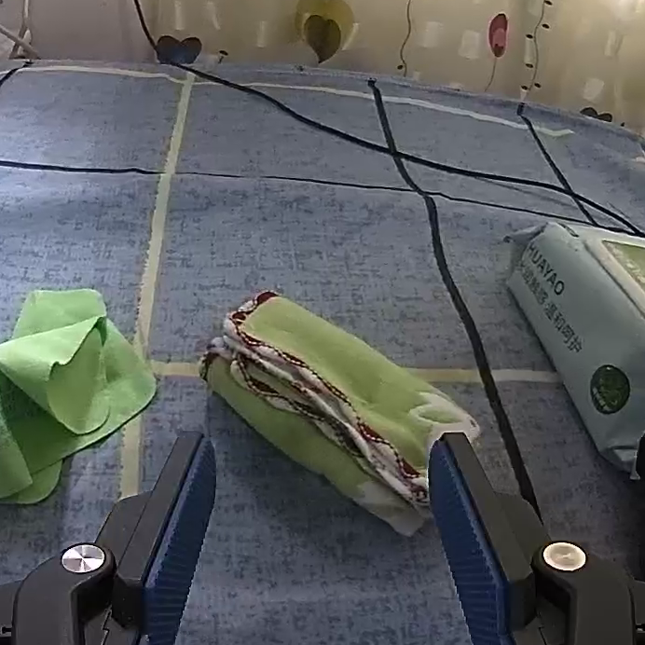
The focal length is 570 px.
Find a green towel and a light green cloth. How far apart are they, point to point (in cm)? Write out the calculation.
Green towel: pixel (344, 410), depth: about 20.8 cm
Light green cloth: pixel (53, 390), depth: about 20.2 cm
Offset across the image: about 11.1 cm
Depth offset = 20.8 - 20.2 = 0.6 cm
Total distance = sqrt(offset across the image^2 + depth offset^2) = sqrt(11.1^2 + 0.6^2) = 11.1 cm
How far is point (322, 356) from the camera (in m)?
0.230
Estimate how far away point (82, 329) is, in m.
0.229
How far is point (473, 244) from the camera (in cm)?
36.5
